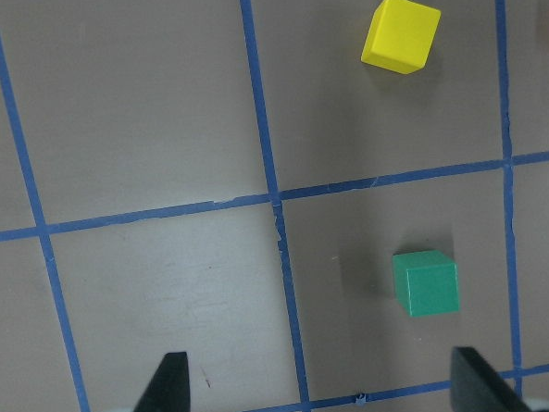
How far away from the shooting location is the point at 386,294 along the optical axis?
1.514 ft

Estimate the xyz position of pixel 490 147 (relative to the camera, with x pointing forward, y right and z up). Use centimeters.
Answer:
(43.6, 22.2, 6.0)

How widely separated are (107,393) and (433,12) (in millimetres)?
506

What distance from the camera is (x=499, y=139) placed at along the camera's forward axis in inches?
17.09

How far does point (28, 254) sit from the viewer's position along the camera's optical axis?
44.9 centimetres

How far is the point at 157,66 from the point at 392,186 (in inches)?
10.36

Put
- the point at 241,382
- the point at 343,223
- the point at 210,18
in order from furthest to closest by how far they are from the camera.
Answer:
1. the point at 241,382
2. the point at 343,223
3. the point at 210,18

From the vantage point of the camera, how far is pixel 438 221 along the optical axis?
448 millimetres

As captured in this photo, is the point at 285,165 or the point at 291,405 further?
the point at 291,405

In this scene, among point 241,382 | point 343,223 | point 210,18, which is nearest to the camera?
point 210,18

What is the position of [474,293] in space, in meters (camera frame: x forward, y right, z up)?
(0.462, 0.218, -0.095)

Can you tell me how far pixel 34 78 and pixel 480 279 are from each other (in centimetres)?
50.0

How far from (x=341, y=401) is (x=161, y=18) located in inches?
17.56

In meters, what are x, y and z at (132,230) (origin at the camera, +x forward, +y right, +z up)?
(0.446, -0.146, -0.025)

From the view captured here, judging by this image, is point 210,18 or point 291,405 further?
point 291,405

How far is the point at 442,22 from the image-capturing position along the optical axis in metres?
0.414

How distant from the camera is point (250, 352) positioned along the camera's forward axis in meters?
0.471

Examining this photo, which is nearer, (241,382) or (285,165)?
(285,165)

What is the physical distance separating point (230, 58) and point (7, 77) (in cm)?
21.7

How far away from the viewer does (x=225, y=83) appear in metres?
0.422

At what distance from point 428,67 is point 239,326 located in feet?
1.091

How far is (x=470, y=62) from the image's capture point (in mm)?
421

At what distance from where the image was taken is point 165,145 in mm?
431
